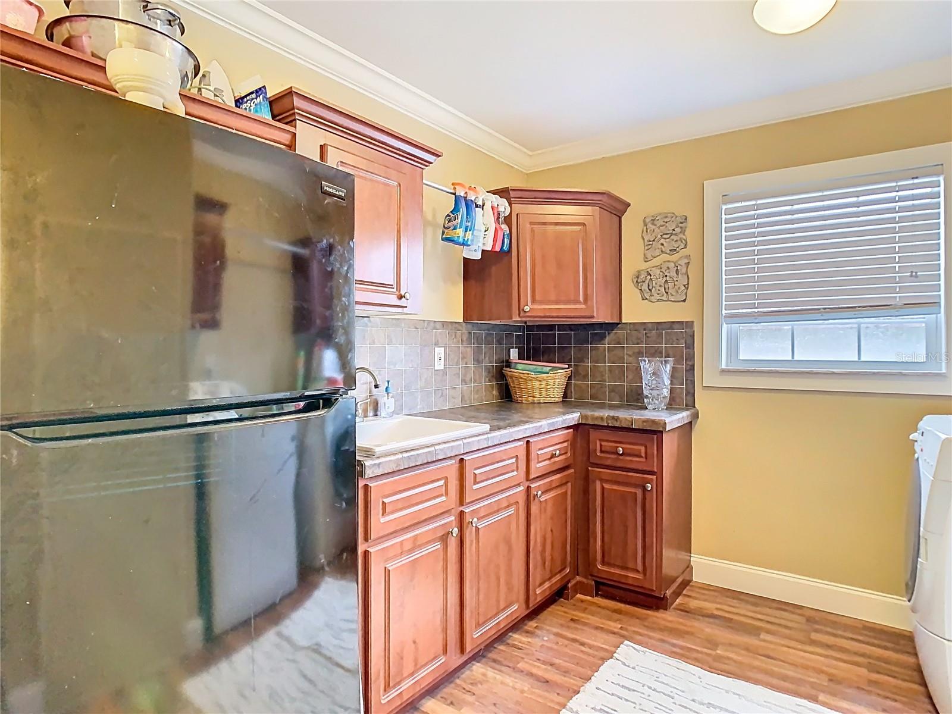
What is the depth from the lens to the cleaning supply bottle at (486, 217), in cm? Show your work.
Opposite edges: (489, 193), (484, 250)
Physical size across the line of sight: about 28.2 cm
Size in the image = sqrt((489 - 484)^2 + (250 - 193)^2) = 57 px
Focal length: about 540 px
Depth = focal length * physical size / size in the image = 540 * 28.2 / 57 = 267.2 cm
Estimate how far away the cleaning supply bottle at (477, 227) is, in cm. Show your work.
Opposite edges: (476, 187), (471, 259)
Physical size across the line of sight: about 34.5 cm
Size in the image = sqrt((476 - 471)^2 + (259 - 187)^2) = 72 px
Depth = focal length * physical size / size in the image = 540 * 34.5 / 72 = 258.8 cm
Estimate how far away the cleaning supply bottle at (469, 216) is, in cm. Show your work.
Opposite edges: (469, 186), (469, 246)
Physical size across the line of sight: about 28.1 cm
Size in the image = 246 - 186 = 60 px
Depth = focal length * physical size / size in the image = 540 * 28.1 / 60 = 252.9 cm
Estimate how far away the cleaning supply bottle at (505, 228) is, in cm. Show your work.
Opposite edges: (505, 199), (505, 252)
Physical size across the line of sight: about 27.2 cm
Size in the image = 252 - 199 = 53 px
Depth = focal length * physical size / size in the image = 540 * 27.2 / 53 = 277.1 cm
